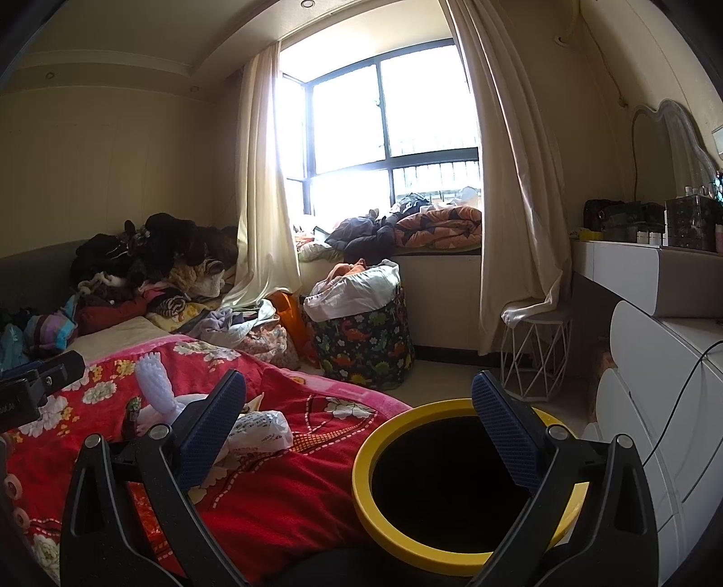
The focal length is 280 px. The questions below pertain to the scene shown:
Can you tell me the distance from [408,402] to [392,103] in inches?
95.13

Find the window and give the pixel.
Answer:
[389, 136]

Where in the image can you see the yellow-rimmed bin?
(384,510)

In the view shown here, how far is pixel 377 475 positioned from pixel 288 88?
332.6 centimetres

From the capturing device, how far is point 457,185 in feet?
6.513

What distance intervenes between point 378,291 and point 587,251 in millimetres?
948

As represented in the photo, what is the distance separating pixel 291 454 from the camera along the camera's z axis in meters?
0.295

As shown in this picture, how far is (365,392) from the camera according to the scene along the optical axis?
480 millimetres

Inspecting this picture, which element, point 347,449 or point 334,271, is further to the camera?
point 334,271

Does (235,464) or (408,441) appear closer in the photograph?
(235,464)

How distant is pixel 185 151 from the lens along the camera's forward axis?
214.4 cm

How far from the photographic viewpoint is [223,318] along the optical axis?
150.1 cm

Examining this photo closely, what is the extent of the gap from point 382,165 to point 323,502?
245.1 centimetres

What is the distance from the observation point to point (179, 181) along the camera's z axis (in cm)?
214.6

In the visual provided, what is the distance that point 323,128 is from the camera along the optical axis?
8.280ft

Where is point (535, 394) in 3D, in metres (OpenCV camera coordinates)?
(0.832, 0.469, 1.063)

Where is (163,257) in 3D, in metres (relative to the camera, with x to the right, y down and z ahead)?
(-1.302, -0.254, 1.490)

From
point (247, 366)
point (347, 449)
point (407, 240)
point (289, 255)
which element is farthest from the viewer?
point (289, 255)

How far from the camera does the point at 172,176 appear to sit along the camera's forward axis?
207.6 cm

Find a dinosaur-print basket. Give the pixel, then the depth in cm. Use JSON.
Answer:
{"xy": [366, 343], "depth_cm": 129.8}
